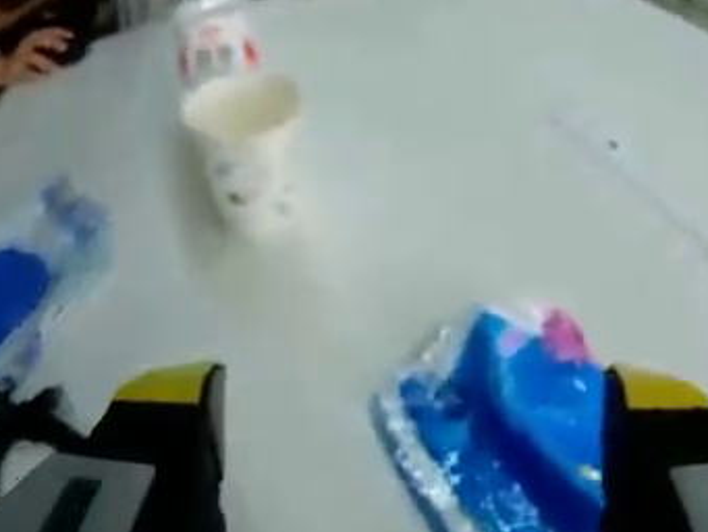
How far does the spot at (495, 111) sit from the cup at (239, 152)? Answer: approx. 24.6 cm
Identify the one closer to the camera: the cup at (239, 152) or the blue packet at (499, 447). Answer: the blue packet
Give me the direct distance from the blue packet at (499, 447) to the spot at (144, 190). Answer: approx. 28.0 cm
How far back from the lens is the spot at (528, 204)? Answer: approx. 27.9 cm
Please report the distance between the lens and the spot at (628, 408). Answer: approx. 7.9 cm
